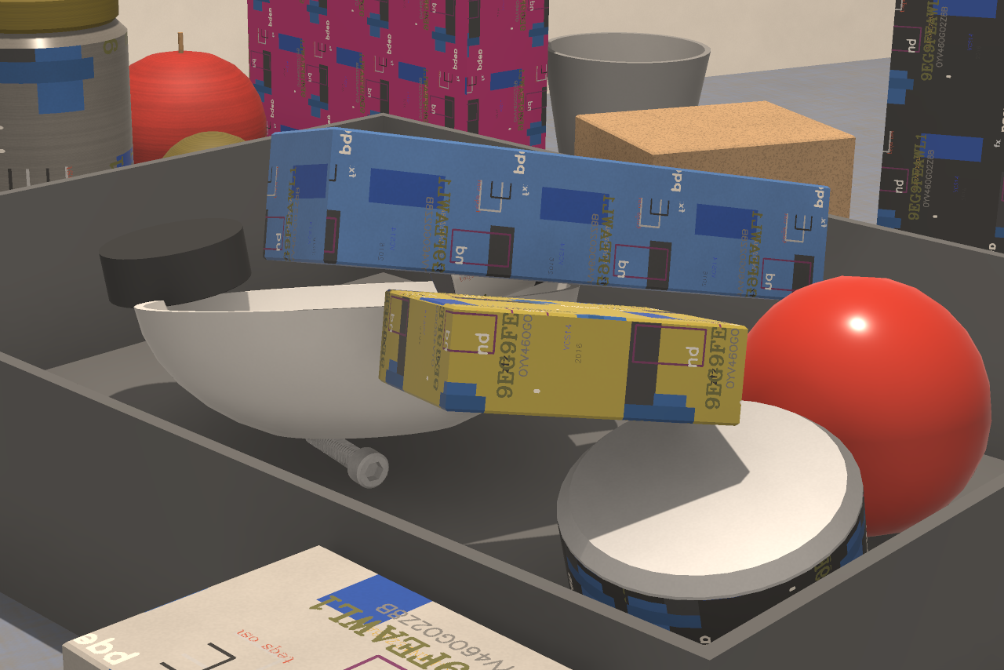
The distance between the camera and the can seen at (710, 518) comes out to 0.511 metres.
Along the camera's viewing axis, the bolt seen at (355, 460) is 0.624 metres out.
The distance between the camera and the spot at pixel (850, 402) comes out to 0.554 metres.
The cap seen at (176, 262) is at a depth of 0.650 metres.
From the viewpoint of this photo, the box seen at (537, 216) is 0.579 metres away.
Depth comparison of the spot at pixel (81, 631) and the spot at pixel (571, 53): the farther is the spot at pixel (571, 53).
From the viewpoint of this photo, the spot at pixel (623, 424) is 0.552 metres away.
